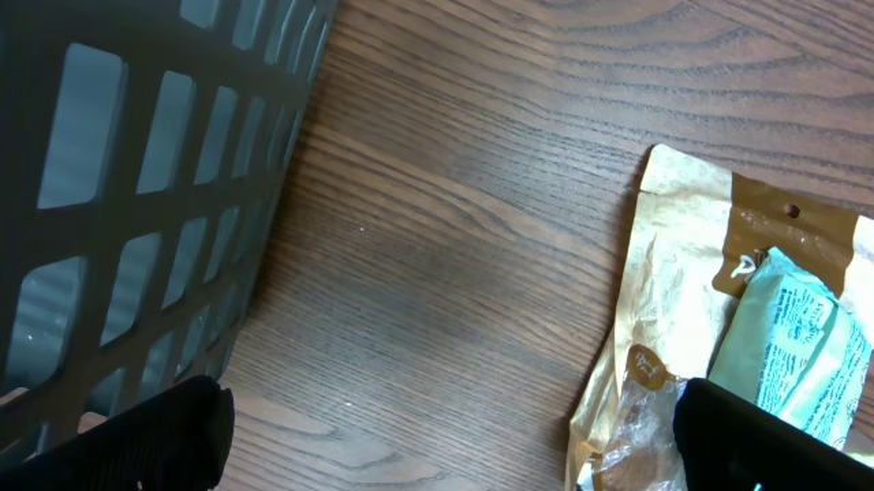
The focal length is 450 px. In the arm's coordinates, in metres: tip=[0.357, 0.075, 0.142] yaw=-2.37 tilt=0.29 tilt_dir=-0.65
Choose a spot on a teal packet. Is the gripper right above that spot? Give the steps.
Teal packet: at (794, 356)
Going straight down, the gripper lands at: (449, 264)
Gap right in the picture ≈ 0.151 m
Gap up in the picture ≈ -0.028 m
Picture right, in the arm's axes = (cos(yaw), sin(yaw)) = (cos(-2.37), sin(-2.37)) = (-0.717, -0.697)
Picture up, in the arm's axes = (-sin(yaw), cos(yaw)) = (0.697, -0.717)
Move = gap right · picture right + gap up · picture up = 0.151 · (-0.717, -0.697) + (-0.028) · (0.697, -0.717) = (-0.128, -0.085) m
Target = tip + move = (0.357, 0.075) + (-0.128, -0.085) = (0.229, -0.010) m
Length of the move = √((-0.128)² + (-0.085)²) = 0.154 m
Lined up (within 0.02 m)? 0.154 ≥ 0.02, so no
